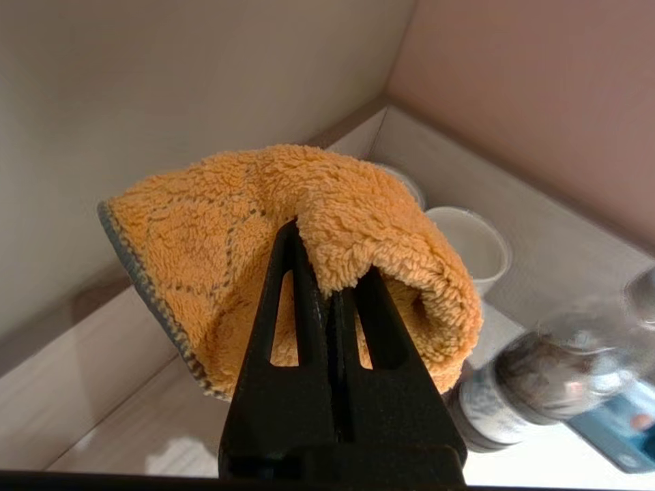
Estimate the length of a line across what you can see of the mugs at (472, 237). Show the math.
Real span ≈ 8.2 cm
Edges: (451, 206), (500, 278)
Span in pixels = sqrt((500 - 451)^2 + (278 - 206)^2) = 87 px
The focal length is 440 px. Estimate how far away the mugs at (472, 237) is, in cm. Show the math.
Depth = focal length * real span / span in pixels = 440 * 8.2 / 87 = 41.5 cm
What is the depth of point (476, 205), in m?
0.44
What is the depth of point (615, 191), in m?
0.37
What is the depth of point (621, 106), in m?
0.33
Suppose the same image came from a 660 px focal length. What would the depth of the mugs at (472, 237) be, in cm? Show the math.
Depth = focal length * real span / span in pixels = 660 * 8.2 / 87 = 62.2 cm
